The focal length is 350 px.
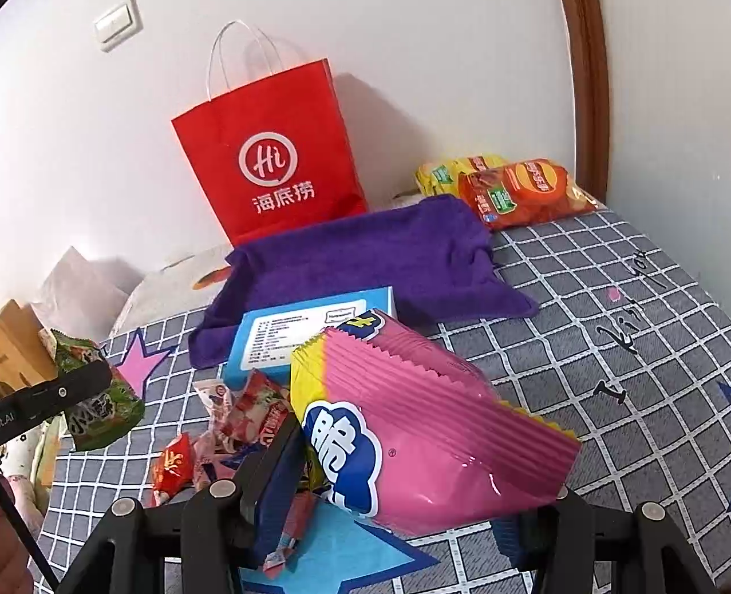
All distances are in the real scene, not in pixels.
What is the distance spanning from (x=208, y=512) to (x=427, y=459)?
0.163 ft

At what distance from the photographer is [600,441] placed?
207 mm

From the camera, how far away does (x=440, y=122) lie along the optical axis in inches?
22.41

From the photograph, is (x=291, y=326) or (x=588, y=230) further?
(x=588, y=230)

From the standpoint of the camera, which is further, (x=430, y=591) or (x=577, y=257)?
(x=577, y=257)

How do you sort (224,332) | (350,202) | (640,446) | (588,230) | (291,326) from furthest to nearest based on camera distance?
(350,202)
(588,230)
(224,332)
(291,326)
(640,446)

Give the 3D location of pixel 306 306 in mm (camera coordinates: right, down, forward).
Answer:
(-56, 8, 331)

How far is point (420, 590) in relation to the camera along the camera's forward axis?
0.550 feet

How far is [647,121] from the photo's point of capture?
0.402 metres

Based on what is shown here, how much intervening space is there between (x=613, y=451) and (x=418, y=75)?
596mm

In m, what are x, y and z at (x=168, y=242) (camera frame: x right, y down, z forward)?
(-0.406, -0.120, 0.642)

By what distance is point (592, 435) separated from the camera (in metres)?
0.214

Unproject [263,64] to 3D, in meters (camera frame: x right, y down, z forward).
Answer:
(-0.172, -0.387, 0.475)

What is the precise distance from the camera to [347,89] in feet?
1.710

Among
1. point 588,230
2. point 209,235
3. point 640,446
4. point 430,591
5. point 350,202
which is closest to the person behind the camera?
point 430,591

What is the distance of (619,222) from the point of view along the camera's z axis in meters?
0.417

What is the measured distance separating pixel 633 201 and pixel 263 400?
70.3 centimetres

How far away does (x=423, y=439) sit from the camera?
0.222ft

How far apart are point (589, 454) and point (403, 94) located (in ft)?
1.902

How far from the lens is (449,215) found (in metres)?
0.463

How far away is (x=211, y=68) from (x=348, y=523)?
651mm

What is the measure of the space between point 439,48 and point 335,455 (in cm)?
62.9

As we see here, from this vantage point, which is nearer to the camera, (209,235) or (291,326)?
(291,326)
